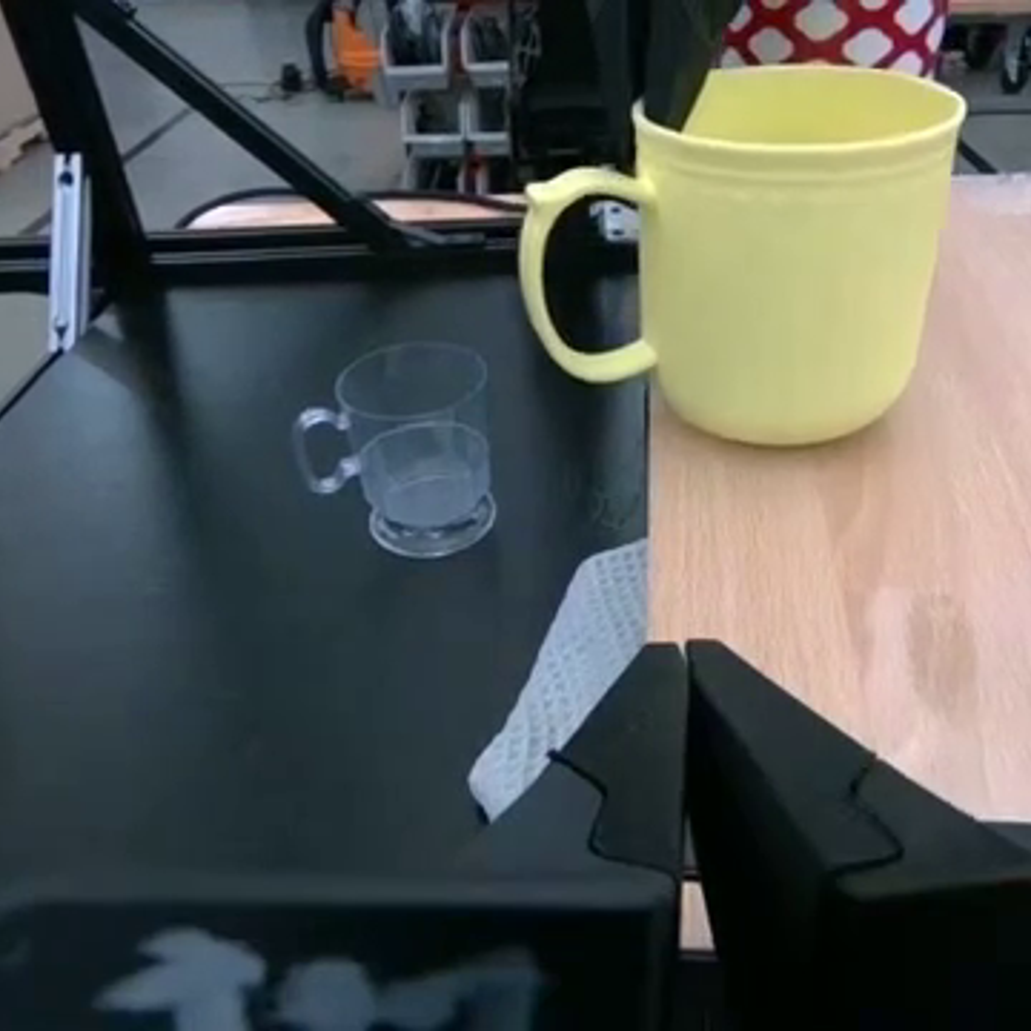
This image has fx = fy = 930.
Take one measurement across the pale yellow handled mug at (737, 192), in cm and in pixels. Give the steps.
True span ~ 11.2 cm
Endpoints: (695, 423), (761, 68)
Apparent span = sqrt((761 - 695)**2 + (423 - 68)**2) = 361 px
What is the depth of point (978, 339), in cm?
32.8
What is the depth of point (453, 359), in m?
0.47
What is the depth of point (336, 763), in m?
0.36
